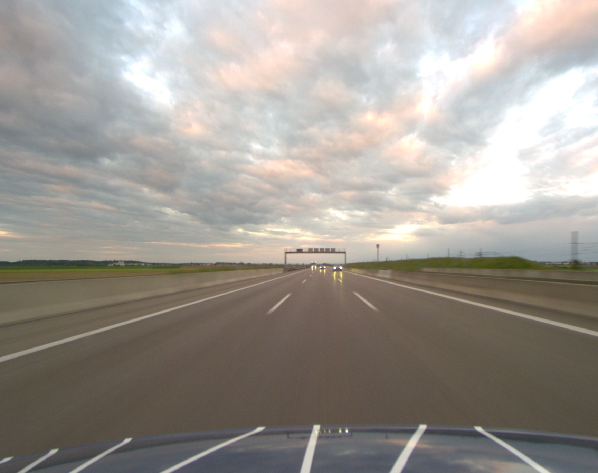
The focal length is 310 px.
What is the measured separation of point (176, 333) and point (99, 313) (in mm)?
6534

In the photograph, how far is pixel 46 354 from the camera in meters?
6.42

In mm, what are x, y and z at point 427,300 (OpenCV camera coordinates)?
(5326, 2641, 12524)

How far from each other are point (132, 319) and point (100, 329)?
5.13 ft

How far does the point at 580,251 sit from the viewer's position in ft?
194

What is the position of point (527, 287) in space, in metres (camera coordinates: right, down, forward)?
(7.45, 1.67, 9.68)

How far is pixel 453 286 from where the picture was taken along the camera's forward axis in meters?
15.3

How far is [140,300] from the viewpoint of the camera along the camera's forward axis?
15757 millimetres

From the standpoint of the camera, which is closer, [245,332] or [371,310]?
[245,332]

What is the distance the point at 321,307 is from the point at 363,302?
2292 mm

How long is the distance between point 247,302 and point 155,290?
6.44 meters

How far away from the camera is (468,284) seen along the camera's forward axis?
13.7 metres

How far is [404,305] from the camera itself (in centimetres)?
1138

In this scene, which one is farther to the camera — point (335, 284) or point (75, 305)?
point (335, 284)

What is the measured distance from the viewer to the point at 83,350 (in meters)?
6.72

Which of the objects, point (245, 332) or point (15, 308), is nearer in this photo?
point (245, 332)

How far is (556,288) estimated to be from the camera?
8.46 meters

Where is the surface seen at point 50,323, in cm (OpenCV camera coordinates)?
(-793, 283, 1038)

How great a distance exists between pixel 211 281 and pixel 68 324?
16.2 m

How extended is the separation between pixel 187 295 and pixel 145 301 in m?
2.81

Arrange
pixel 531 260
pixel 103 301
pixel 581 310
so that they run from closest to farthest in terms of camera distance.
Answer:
pixel 581 310 → pixel 103 301 → pixel 531 260

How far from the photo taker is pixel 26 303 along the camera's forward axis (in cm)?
1021

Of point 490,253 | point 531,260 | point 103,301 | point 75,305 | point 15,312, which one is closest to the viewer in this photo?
point 15,312
